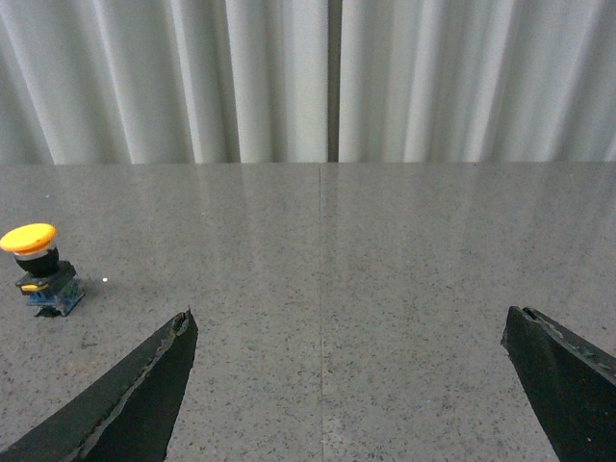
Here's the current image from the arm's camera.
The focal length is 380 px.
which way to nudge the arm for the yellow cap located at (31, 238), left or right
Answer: left
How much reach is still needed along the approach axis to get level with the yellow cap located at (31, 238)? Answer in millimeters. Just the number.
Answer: 193
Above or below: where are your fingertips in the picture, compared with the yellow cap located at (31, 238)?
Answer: below
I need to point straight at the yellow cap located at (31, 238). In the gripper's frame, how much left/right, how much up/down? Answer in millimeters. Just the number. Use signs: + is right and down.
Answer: [-237, 89]
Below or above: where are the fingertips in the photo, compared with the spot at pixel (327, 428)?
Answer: above
